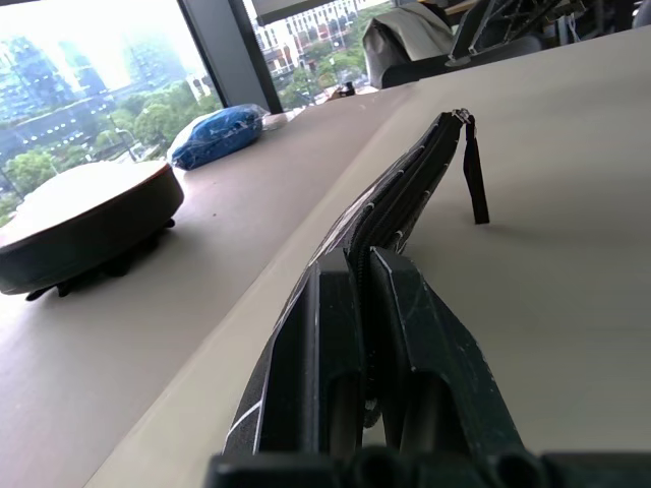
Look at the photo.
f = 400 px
Prompt: Depth to the pouch at <407, 194>, please.
A. 1.5 in
B. 5.5 in
C. 3.6 in
D. 2.3 in
Response: B

Prompt: Estimate how far from the lens the surface at <234, 221> is.
A. 8.5 in
B. 15.7 in
Response: B

Prompt: What depth would a depth sensor at the camera report for the surface at <50, 393>?
A. 15.6 in
B. 10.0 in
Response: B

